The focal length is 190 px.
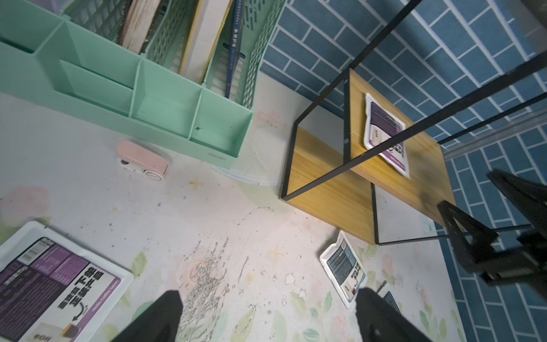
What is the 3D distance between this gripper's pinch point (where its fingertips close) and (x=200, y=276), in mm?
224

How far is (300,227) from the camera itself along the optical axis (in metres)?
0.397

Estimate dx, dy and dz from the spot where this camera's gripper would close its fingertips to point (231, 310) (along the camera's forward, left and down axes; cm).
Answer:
(19.2, 5.4, 12.7)

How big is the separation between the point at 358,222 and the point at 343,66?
378 mm

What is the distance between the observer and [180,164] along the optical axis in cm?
32.0

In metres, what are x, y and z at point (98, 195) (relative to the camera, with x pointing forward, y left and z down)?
(0.255, 0.225, 0.014)

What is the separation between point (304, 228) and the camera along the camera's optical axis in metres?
0.400

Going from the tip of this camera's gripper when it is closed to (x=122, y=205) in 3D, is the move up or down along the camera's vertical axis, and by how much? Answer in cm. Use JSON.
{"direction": "up", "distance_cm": 2.1}

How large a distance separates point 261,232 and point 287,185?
107 millimetres

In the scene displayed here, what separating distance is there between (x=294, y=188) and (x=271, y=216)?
0.261ft

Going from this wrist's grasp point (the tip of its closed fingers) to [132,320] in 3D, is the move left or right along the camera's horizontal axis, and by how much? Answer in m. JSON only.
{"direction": "left", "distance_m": 0.164}

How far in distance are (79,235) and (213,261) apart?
0.168 m

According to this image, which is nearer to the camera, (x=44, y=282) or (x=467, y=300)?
(x=44, y=282)

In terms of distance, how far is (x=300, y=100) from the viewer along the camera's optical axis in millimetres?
539

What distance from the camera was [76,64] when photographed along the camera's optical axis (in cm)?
25.4

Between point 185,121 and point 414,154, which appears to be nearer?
point 185,121

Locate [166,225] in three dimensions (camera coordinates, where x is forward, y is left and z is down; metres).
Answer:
(0.282, 0.148, 0.058)

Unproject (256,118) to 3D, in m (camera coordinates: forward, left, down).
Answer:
(0.435, 0.026, -0.137)

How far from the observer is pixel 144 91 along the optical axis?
289mm

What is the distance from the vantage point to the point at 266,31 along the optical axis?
1.254 ft

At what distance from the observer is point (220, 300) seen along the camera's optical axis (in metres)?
0.285

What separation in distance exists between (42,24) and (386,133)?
0.466m

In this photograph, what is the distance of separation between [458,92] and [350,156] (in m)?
0.542

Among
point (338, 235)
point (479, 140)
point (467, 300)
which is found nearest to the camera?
point (338, 235)

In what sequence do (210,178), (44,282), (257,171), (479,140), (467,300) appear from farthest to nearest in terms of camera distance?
(479,140)
(467,300)
(257,171)
(210,178)
(44,282)

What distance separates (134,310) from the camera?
0.235 metres

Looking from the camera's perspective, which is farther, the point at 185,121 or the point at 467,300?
the point at 467,300
